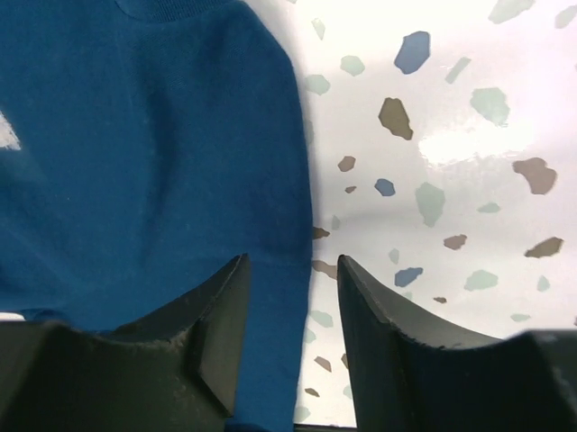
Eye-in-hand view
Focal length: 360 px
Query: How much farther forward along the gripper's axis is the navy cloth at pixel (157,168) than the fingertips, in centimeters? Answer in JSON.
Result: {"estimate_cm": 5.7}
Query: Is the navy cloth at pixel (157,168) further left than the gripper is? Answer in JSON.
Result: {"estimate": true}
